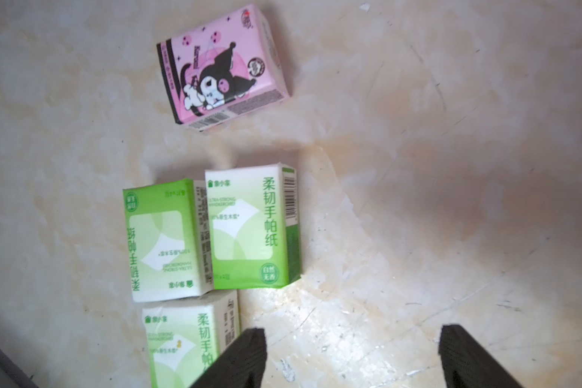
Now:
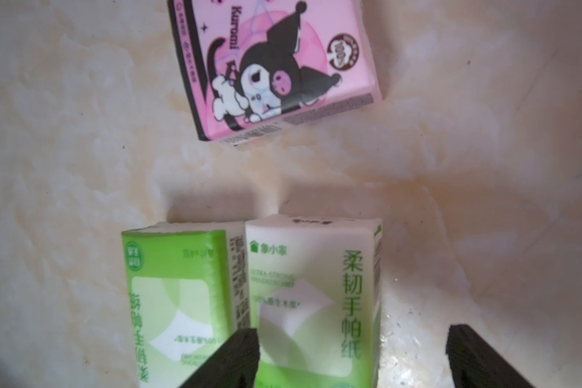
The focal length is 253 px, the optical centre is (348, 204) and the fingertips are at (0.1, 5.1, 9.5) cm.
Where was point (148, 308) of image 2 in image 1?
[140, 236]
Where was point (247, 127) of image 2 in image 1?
[205, 113]
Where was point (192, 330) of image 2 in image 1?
[170, 246]
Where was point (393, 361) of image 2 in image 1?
[311, 266]
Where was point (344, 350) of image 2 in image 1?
[267, 241]
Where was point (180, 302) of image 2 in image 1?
[163, 227]
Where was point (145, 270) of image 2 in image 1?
[139, 209]
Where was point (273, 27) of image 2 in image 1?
[218, 56]
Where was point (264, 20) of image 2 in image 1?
[213, 52]
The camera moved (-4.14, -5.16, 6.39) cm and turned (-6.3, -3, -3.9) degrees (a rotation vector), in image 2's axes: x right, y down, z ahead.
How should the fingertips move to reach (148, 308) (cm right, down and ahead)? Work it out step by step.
Same point in image 1: (140, 236)
Lens distortion: small
Corrected for the turn = (140, 236) rotated by (6.3, 3, 3.9) degrees = (162, 194)
Disparity in y = 194 − 308 = -114 px
Pixels from centre = 194 − 204 = -10 px
Depth = (focal length × move down − pixels from centre × move ahead) / disparity = (253 × (-5.16) − (-10) × 6.39) / (-114) = (-1305.48 − (-63.9)) / (-114) = -1241.58 / (-114) = 10.9 cm
Right of the camera ≈ -8.6 cm
Down from the camera ≈ 4.2 cm
From the fingertips = (right, down, depth) − fingertips = (-8.6, 4.2, 10.9) − (0.1, 5.1, 9.5) = (-8.7, -0.9, 1.4) cm
Between the fingers? no
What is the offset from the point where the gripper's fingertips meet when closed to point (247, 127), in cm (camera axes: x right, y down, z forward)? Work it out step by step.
Same point in image 1: (205, 113)
Lens distortion: small, but non-square pixels can throw off triangulation
Estimated depth ≈ 10.1 cm
Right of the camera ≈ -4.0 cm
Down from the camera ≈ -2.9 cm
From the fingertips = (right, down, depth) − fingertips = (-4.0, -2.9, 10.1) − (0.1, 5.1, 9.5) = (-4.1, -8.0, 0.6) cm
Between the fingers? no
